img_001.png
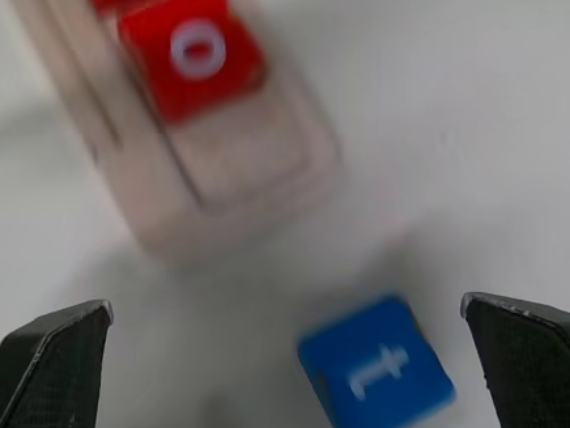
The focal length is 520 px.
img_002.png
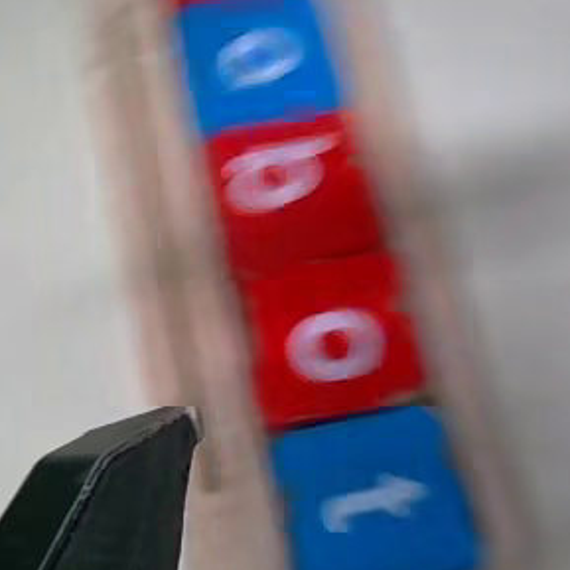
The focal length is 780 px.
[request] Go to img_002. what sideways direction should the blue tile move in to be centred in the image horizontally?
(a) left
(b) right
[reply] (a) left
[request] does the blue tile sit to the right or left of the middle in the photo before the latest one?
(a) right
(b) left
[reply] (a) right
